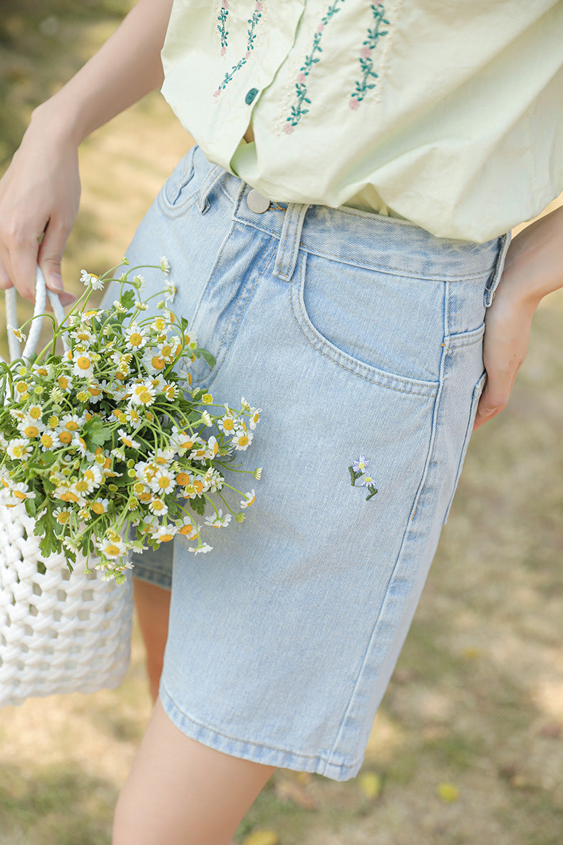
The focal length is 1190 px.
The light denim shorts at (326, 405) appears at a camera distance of 89.1 centimeters.
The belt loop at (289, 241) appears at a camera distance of 88.4 centimeters.
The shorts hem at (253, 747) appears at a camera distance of 97.6 centimeters.
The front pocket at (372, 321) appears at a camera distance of 88.1 centimeters.
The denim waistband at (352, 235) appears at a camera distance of 87.9 centimeters.
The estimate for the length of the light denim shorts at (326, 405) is 42.8 centimeters.
